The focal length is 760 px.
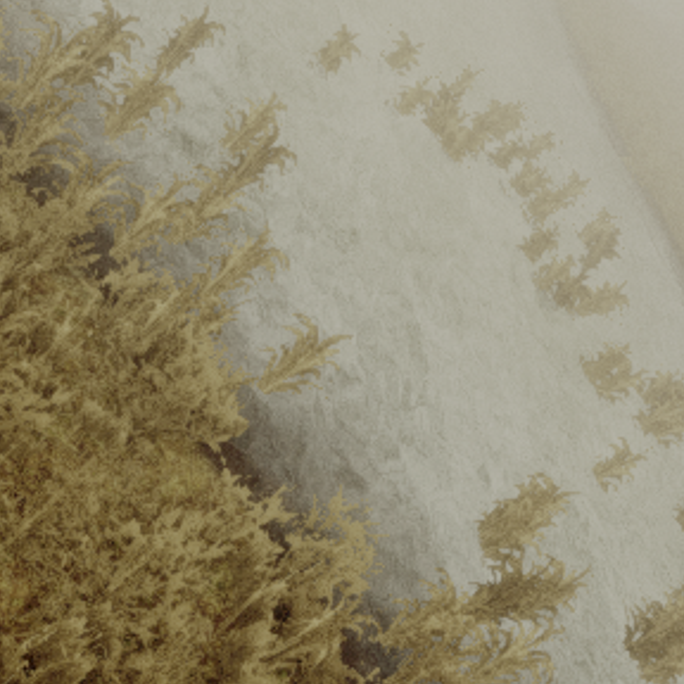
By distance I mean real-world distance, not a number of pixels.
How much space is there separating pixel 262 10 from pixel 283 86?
134 cm

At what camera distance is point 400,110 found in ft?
30.8

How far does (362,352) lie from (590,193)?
8.75m

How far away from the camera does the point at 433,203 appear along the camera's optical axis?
366 inches

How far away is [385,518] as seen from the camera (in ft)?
18.8

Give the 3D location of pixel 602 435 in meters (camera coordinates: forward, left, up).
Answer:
(9.07, -3.19, -1.11)

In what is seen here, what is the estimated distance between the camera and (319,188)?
761 cm

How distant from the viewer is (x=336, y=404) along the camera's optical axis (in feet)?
19.7

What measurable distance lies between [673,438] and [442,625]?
22.7ft

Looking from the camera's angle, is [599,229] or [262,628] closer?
[262,628]

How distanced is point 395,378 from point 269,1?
5268 millimetres

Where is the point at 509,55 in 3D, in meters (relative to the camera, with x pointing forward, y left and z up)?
(14.88, -3.50, 5.97)

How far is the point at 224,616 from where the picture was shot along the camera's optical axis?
175 inches

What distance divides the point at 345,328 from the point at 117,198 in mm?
2161

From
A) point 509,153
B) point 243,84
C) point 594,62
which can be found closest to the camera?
point 243,84

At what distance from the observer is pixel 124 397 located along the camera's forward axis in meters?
4.51

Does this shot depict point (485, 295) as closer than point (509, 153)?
Yes

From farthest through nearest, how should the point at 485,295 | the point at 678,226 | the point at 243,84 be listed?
the point at 678,226 → the point at 485,295 → the point at 243,84

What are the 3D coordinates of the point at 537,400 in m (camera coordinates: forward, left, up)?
(8.46, -2.24, -0.62)

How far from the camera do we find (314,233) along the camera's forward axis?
23.3 ft

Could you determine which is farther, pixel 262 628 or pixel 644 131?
pixel 644 131

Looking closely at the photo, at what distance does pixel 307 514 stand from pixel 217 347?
4.20ft

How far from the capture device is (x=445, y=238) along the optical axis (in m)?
9.02
